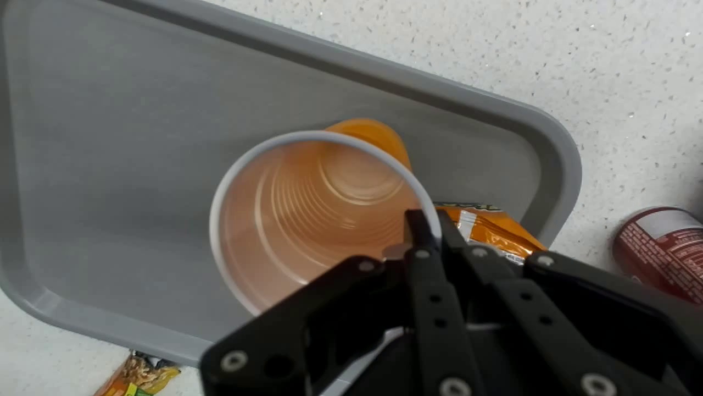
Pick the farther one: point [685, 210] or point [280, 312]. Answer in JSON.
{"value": "point [685, 210]"}
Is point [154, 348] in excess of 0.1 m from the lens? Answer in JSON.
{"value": true}
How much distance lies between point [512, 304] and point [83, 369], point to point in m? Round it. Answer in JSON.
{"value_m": 0.47}
